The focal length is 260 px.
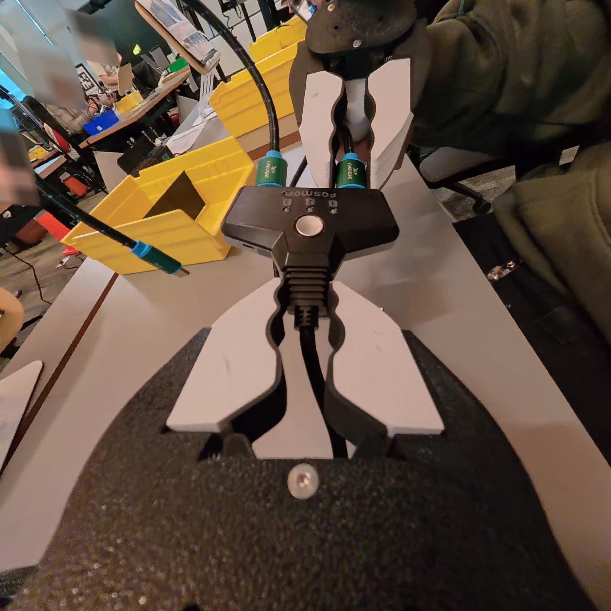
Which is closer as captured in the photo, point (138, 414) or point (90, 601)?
point (90, 601)

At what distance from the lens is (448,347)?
0.711 ft

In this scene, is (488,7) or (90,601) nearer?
(90,601)

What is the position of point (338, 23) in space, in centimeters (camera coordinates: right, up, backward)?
(2.3, 19.6, -17.8)

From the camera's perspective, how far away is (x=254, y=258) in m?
0.393

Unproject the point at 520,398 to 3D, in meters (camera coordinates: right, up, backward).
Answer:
(0.151, -0.065, -0.180)

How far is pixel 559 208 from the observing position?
0.218 meters

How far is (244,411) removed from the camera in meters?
0.065

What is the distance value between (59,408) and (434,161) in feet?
2.127

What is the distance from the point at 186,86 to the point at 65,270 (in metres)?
3.007

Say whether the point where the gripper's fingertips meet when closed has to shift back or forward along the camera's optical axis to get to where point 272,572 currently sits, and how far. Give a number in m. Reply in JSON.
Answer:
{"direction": "back", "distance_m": 0.104}

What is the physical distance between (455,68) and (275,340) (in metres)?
0.304

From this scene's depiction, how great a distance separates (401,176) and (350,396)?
0.402 m

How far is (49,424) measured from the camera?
1.094 feet

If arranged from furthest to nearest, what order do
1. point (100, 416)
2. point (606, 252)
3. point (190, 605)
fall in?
point (100, 416), point (606, 252), point (190, 605)

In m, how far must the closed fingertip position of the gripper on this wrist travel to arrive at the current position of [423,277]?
0.176

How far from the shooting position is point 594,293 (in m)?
0.186

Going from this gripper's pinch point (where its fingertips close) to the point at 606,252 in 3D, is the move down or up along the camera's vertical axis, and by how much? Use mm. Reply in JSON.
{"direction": "up", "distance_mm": 26}

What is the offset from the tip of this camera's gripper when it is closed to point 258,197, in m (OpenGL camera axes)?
(-0.026, 0.051, -0.003)

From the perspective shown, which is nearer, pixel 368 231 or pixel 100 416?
pixel 368 231

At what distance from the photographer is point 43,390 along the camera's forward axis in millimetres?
383

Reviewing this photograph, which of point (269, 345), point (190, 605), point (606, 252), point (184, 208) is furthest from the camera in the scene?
point (184, 208)

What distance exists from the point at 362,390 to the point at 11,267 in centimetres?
510.1

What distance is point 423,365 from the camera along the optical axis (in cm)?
7.9

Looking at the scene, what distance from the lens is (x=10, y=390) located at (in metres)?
0.405

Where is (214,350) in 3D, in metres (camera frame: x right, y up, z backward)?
(-0.030, -0.015, -0.084)

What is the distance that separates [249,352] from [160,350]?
31.6cm
